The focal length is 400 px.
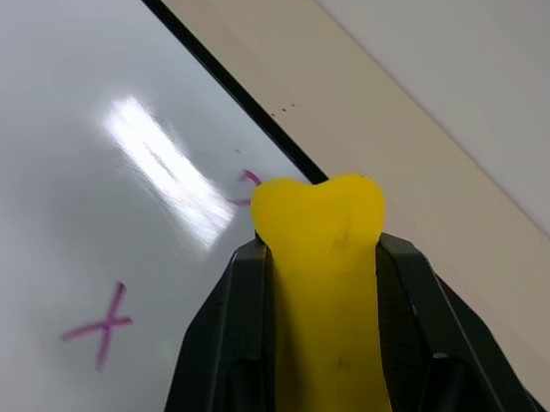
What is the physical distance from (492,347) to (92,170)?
106mm

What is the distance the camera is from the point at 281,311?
0.292 ft

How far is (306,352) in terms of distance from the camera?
3.45 inches

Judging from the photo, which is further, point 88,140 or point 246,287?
point 88,140

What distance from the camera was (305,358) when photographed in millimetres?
87

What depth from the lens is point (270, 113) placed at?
4.96 inches

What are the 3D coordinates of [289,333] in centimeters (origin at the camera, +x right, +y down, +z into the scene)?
(0.3, 2.9, 8.8)

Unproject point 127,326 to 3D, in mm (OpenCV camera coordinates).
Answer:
(-39, 32, 104)

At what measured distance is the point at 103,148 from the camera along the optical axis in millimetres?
114

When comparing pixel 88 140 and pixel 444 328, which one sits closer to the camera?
pixel 444 328

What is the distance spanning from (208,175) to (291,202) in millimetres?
33

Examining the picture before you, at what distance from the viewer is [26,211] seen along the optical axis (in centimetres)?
10.9

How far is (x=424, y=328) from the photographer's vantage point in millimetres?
63

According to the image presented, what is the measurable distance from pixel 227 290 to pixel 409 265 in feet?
0.119

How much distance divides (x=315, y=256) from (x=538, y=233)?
0.096 m

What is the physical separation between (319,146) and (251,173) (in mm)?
25

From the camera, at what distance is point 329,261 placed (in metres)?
0.090

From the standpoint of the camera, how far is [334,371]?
0.086m

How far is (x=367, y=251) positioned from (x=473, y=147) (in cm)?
7.7

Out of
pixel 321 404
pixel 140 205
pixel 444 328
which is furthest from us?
pixel 140 205

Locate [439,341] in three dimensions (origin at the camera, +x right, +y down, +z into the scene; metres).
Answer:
(0.026, 0.022, 0.062)

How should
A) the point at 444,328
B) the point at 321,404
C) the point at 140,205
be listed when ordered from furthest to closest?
the point at 140,205, the point at 321,404, the point at 444,328

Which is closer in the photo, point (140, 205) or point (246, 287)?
point (246, 287)
